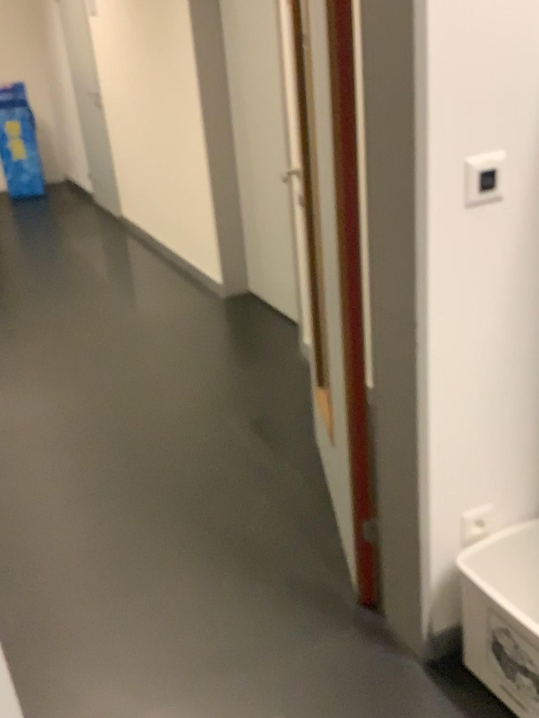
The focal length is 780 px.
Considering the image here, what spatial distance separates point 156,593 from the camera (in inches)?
86.4

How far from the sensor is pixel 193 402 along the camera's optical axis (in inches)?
129

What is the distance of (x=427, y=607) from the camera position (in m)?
1.85

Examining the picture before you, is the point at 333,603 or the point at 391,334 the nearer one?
the point at 391,334

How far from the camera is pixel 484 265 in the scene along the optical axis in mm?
1608

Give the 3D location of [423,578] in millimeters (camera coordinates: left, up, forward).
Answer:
(-358, -512, 1819)

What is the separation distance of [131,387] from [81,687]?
67.0 inches

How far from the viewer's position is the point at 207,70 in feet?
13.2

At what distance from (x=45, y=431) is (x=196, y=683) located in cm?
153

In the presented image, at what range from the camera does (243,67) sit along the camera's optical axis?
3822 millimetres

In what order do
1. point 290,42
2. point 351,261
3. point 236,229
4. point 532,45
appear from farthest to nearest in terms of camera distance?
point 236,229
point 290,42
point 351,261
point 532,45

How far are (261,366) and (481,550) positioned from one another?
1.81 meters

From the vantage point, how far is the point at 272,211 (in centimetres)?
400

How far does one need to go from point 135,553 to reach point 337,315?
104cm

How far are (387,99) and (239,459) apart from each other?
1.65 m

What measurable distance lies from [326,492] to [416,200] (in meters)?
1.32

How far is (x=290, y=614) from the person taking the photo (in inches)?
81.8

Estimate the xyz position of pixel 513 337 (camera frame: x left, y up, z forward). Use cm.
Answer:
(-53, 5, 172)

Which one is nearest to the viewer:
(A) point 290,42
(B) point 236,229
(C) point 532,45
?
(C) point 532,45

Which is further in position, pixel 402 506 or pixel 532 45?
pixel 402 506

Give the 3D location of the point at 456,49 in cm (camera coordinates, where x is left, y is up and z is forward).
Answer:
(-33, 55, 140)

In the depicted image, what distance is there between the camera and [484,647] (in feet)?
5.78

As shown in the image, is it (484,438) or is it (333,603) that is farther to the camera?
(333,603)
